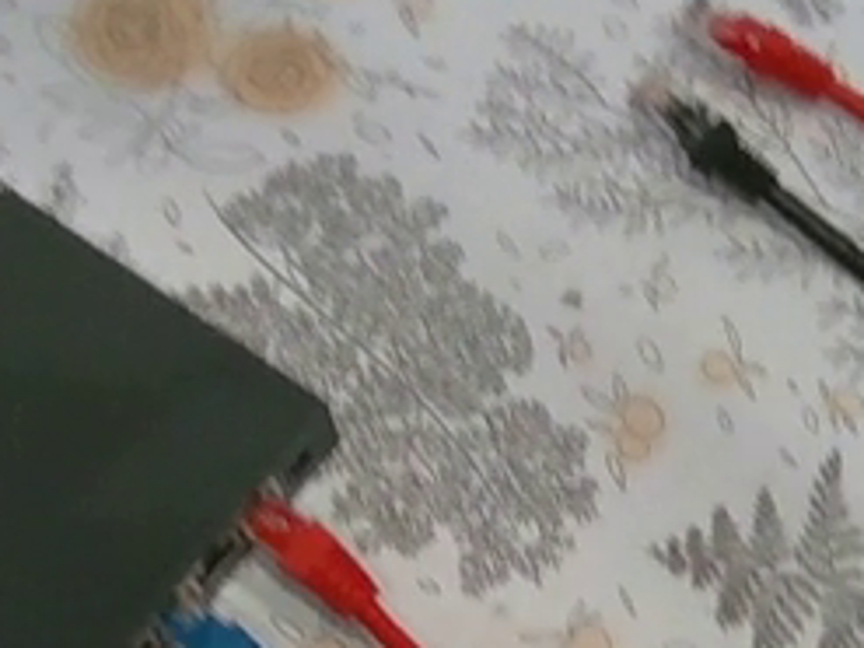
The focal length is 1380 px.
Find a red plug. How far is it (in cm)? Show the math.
Position in the image: (309, 551)
Edge pixels: (259, 503), (368, 612)
Span in pixels = √((368 - 259)² + (612 - 503)²) = 154 px
True span ≈ 3.5 cm
Depth = focal length · true span / span in pixels = 1380 · 3.5 / 154 = 31.4 cm
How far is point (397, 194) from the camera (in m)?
0.362
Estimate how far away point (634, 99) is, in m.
0.376
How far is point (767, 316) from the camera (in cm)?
35.5
